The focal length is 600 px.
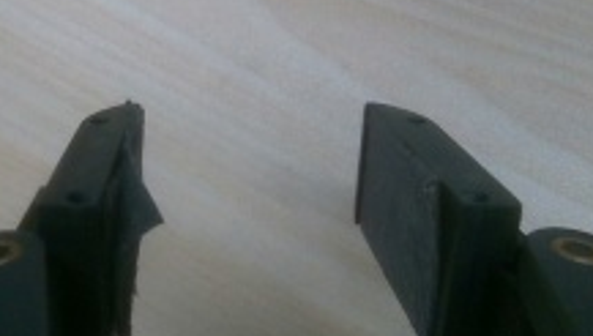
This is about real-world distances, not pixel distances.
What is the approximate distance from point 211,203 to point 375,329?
0.150 feet

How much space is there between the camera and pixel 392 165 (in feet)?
0.31

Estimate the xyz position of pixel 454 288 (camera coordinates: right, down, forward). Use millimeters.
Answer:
(19, 15, 79)

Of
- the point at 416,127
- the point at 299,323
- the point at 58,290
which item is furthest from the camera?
the point at 299,323

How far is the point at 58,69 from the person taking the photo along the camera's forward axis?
0.15m

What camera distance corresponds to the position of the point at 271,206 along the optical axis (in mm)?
143

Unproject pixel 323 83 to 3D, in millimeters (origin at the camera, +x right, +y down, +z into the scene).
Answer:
(6, -21, 147)

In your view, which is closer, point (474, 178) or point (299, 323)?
point (474, 178)

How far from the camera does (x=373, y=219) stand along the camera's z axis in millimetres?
104

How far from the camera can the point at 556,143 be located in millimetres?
143

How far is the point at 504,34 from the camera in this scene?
0.15 meters

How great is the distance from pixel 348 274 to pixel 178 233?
0.132 feet

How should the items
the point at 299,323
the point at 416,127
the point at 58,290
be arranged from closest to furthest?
the point at 58,290, the point at 416,127, the point at 299,323

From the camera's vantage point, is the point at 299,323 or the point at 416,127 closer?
the point at 416,127

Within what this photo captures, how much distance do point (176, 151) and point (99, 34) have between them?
39 mm

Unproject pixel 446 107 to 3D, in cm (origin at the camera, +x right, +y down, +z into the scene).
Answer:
(3.4, -1.4, 14.5)

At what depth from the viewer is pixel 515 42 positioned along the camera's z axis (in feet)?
0.48

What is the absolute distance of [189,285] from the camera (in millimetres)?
141

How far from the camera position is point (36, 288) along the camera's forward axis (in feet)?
0.20

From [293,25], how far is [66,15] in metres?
0.06

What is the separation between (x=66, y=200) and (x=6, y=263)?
0.01 meters

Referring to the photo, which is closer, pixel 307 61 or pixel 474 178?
pixel 474 178
